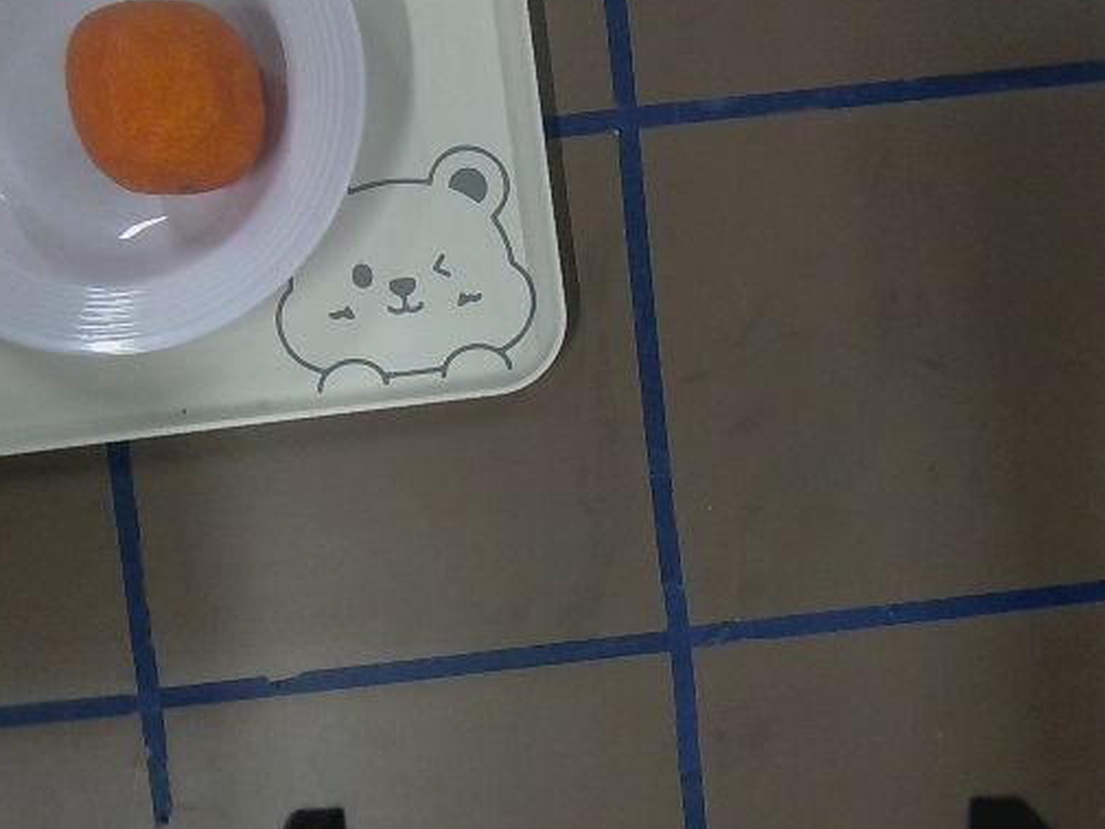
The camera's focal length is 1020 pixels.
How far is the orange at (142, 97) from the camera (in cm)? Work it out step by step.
Actual span ~ 7.5 cm
Endpoints: (68, 97), (263, 97)
Span in pixels = 263 - 68 = 195 px
Distance = focal length * actual span / span in pixels = 1020 * 7.5 / 195 = 39.2 cm
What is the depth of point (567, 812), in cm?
47.4
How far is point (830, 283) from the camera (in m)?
0.463
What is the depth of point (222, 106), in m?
0.412
